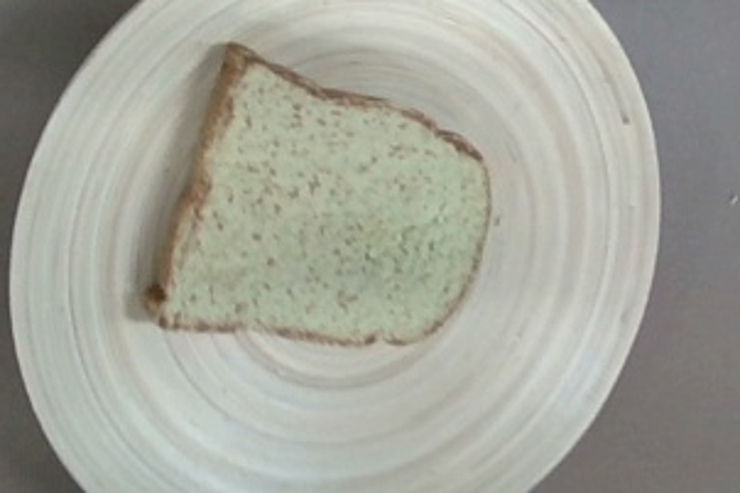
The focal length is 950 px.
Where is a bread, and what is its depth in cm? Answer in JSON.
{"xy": [324, 207], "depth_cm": 40.9}
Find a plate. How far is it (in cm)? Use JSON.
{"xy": [376, 450], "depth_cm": 46.5}
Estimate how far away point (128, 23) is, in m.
0.34
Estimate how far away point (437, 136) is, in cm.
42.4
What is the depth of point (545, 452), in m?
0.49
